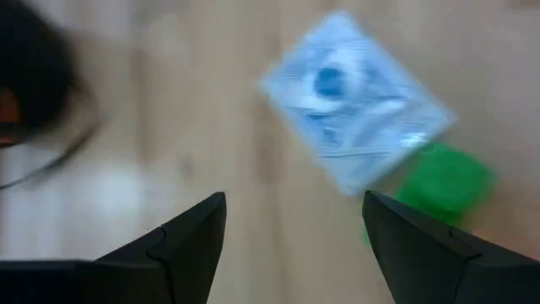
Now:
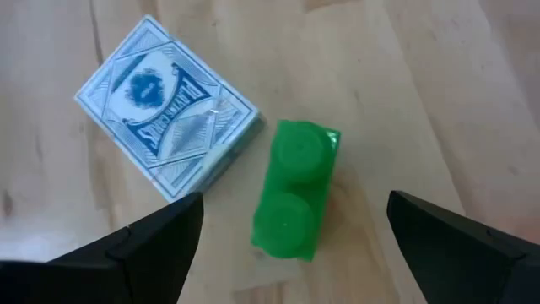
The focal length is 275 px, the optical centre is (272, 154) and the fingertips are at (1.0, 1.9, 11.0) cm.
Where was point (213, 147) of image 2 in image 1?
[399, 148]
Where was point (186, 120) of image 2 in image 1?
[372, 117]
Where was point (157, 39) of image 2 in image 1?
[347, 34]
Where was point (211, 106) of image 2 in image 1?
[403, 108]
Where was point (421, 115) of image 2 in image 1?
out of view
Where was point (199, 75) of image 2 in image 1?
[392, 75]
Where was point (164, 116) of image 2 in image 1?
[348, 110]
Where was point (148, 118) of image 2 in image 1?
[332, 110]
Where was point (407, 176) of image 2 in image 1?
out of view
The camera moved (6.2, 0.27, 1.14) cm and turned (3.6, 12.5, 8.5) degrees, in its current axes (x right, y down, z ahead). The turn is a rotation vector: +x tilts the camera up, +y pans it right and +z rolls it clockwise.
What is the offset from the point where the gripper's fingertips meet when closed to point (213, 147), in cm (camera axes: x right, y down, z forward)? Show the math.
Same point in image 1: (399, 148)
Lens distortion: small
Corrected for the turn = (399, 148) rotated by (-3.6, -12.5, -8.5) degrees = (331, 152)
Shift in x = 331 - 213 = 118 px
Pixels from centre = 331 - 272 = 59 px
Depth = (focal length * move right - pixels from centre * move ahead) / shift = (275 * 6.2 - 59 * 1.14) / 118 = (1705 - 67.26) / 118 = 1637.74 / 118 = 13.9 cm
Right of the camera = (x - centre x) * depth / focal length = (213 - 272) * 13.9 / 275 = -3.0 cm
Down from the camera = (y - centre y) * depth / focal length = (147 - 154) * 13.9 / 275 = -0.4 cm
Offset = (right, down, depth) - fingertips = (-3.0, -0.4, 13.9) - (1.0, 1.9, 11.0) = (-4.0, -2.3, 2.9) cm
Would closing now pinch that exact spot? no
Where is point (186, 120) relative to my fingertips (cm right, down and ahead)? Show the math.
Same point in image 1: (372, 117)
Lens distortion: small
Corrected for the turn = (372, 117) rotated by (-3.6, -12.5, -8.5) degrees = (303, 127)
Shift in x = 303 - 186 = 117 px
Pixels from centre = 303 - 272 = 31 px
Depth = (focal length * move right - pixels from centre * move ahead) / shift = (275 * 6.2 - 31 * 1.14) / 117 = (1705 - 35.34) / 117 = 1669.66 / 117 = 14.3 cm
Right of the camera = (x - centre x) * depth / focal length = (186 - 272) * 14.3 / 275 = -4.5 cm
Down from the camera = (y - centre y) * depth / focal length = (120 - 154) * 14.3 / 275 = -1.8 cm
Offset = (right, down, depth) - fingertips = (-4.5, -1.8, 14.3) - (1.0, 1.9, 11.0) = (-5.5, -3.7, 3.3) cm
Would closing now pinch that exact spot? no
